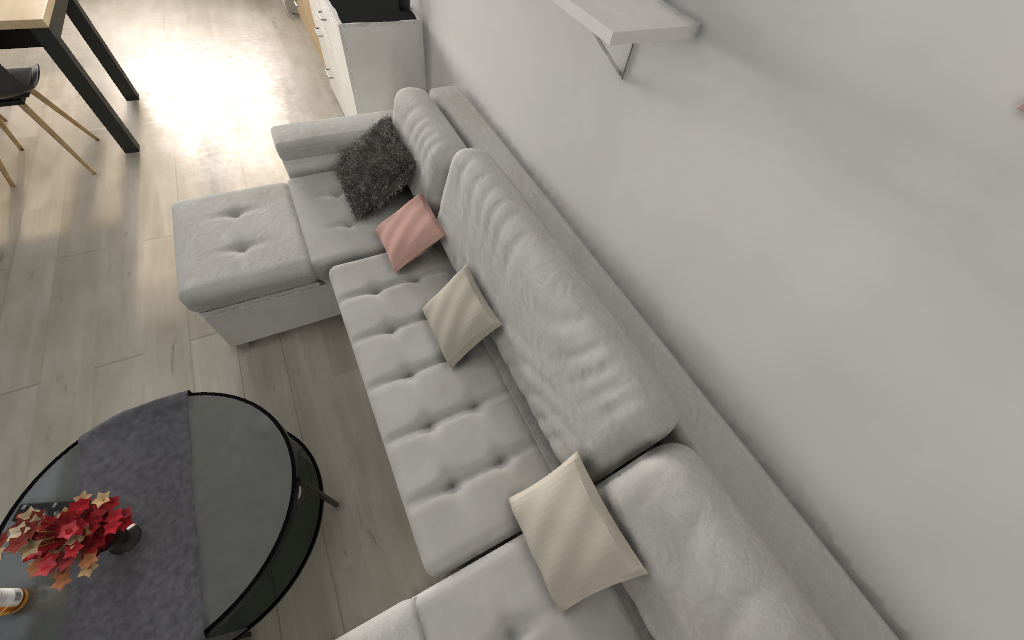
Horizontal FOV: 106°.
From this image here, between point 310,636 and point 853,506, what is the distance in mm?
1713

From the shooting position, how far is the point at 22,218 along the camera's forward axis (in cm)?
221.6

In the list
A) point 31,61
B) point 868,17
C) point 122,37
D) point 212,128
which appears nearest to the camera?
point 868,17

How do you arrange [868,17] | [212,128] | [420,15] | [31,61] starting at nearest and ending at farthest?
[868,17]
[420,15]
[212,128]
[31,61]

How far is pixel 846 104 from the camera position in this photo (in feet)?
2.255

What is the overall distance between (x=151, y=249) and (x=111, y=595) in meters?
1.929

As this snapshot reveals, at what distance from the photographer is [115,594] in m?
1.000

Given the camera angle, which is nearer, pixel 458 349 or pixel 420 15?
pixel 458 349

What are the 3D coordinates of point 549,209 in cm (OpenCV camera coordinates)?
(15.3, -45.2, 157.2)

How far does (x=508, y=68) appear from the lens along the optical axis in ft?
5.385

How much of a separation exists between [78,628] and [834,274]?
195.1 centimetres

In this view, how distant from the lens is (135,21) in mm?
3650

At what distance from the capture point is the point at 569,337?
44.09 inches

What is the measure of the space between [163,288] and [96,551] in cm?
161.9

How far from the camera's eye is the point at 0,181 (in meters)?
2.353

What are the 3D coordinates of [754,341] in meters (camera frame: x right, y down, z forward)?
(0.635, 0.056, 1.006)

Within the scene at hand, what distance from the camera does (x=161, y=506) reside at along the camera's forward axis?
44.06 inches

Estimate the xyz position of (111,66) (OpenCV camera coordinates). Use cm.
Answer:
(-287.9, -182.3, 276.4)

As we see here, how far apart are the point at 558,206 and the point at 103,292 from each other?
2.386 m

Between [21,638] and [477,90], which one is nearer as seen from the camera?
[21,638]

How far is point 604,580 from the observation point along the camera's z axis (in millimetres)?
1010

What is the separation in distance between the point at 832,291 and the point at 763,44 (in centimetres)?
52.2

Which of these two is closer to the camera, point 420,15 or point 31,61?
point 420,15
